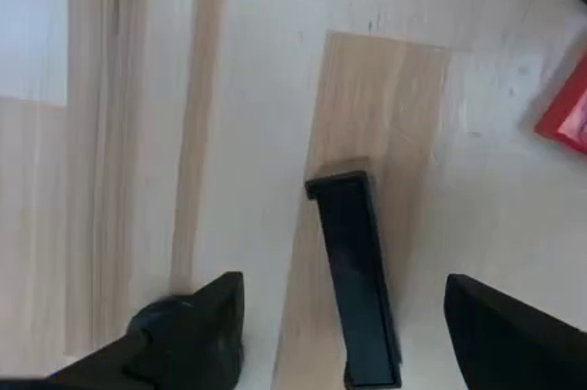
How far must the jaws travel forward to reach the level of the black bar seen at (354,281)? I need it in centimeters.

0.6 cm.

